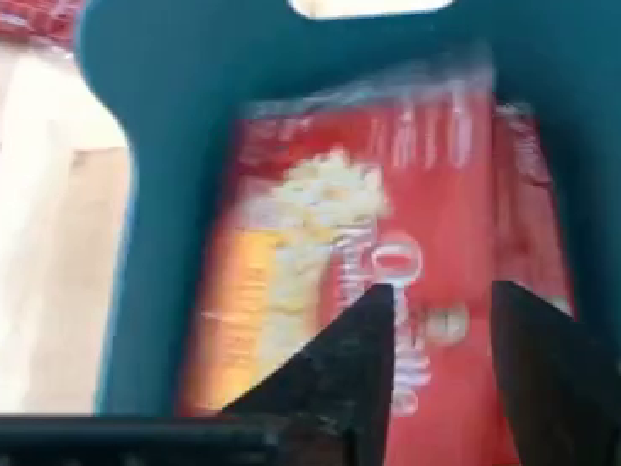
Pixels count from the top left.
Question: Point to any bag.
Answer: (349, 224)

